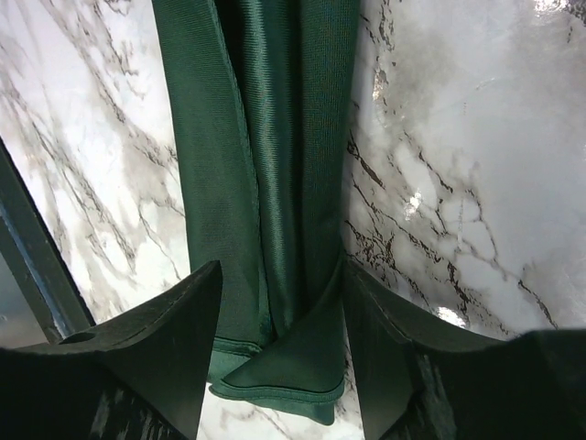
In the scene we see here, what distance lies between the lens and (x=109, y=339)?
0.07 m

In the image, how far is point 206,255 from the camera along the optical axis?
174 mm

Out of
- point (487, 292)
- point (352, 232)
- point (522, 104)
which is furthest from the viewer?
point (352, 232)

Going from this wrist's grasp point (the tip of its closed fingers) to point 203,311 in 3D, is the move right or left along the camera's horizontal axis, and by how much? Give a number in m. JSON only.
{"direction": "left", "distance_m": 0.024}

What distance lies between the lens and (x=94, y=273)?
29.0cm

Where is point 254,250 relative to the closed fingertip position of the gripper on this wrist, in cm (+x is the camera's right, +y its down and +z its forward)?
(-1.2, -0.7, 0.6)

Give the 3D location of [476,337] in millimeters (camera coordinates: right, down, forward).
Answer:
(37, 23, 72)

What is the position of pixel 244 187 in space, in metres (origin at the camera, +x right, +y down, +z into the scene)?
(-0.020, -0.014, 0.145)

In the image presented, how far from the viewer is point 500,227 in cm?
11.4

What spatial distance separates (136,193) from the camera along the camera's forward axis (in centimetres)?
21.8

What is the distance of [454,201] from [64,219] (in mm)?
291

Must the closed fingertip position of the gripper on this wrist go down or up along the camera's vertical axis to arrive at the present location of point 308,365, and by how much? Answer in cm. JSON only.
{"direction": "down", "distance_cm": 4.2}

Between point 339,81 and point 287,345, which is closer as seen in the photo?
point 339,81

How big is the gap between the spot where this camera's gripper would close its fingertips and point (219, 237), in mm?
35

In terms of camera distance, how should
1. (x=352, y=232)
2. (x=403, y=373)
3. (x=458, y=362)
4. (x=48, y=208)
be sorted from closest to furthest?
(x=458, y=362) < (x=403, y=373) < (x=352, y=232) < (x=48, y=208)

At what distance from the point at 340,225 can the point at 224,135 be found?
0.06 metres

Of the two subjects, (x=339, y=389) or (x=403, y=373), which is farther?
(x=339, y=389)

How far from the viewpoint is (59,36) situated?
0.20 meters

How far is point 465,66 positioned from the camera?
104mm

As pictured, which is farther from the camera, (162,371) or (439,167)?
(439,167)

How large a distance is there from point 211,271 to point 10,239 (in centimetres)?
34.8

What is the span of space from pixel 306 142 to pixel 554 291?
9.3 cm

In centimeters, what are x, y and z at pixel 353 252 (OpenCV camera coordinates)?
(2.4, 1.3, 14.8)

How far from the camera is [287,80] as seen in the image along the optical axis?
118 mm

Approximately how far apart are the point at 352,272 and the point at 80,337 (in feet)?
0.28

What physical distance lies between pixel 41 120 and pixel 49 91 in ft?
0.10

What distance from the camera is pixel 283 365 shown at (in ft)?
0.52
